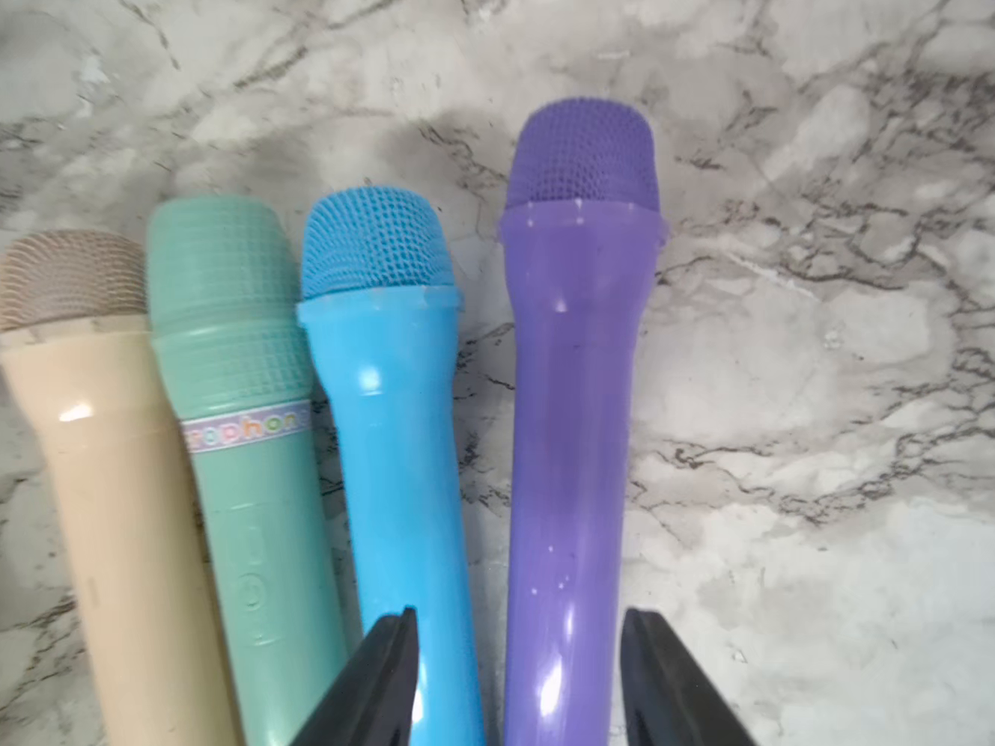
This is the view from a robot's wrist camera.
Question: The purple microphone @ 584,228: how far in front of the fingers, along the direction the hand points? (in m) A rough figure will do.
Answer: Approximately 0.07 metres.

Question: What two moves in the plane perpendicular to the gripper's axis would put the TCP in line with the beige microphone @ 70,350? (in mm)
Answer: Left 127 millimetres / up 26 millimetres.

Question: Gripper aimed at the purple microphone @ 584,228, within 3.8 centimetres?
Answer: Nope.

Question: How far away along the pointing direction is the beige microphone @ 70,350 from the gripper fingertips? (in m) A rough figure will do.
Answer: Approximately 0.07 metres.

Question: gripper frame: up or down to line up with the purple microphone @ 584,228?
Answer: Up.

